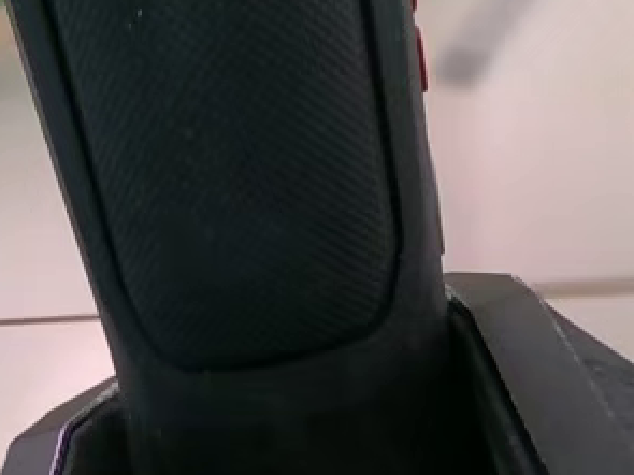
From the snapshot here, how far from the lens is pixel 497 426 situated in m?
0.067

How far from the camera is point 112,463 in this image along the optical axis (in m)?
0.079

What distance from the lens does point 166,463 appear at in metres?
0.072

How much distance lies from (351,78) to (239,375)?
0.025 meters

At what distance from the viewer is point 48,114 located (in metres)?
0.064

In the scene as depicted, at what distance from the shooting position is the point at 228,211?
0.063m

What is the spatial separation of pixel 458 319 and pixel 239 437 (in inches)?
0.93

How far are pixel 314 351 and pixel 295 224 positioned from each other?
0.011m

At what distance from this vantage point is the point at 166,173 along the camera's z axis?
0.205 feet

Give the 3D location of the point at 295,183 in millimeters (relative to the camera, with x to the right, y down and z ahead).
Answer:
(-2, -4, 63)

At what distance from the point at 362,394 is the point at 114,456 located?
0.027 meters

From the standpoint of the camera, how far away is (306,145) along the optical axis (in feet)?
0.207

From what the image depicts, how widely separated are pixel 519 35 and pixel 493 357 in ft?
0.815

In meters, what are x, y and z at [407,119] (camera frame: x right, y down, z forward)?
(0.007, -0.009, 0.067)

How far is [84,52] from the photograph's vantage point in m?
0.061

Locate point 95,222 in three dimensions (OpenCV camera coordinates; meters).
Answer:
(-0.017, -0.001, 0.065)

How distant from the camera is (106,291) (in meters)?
0.068
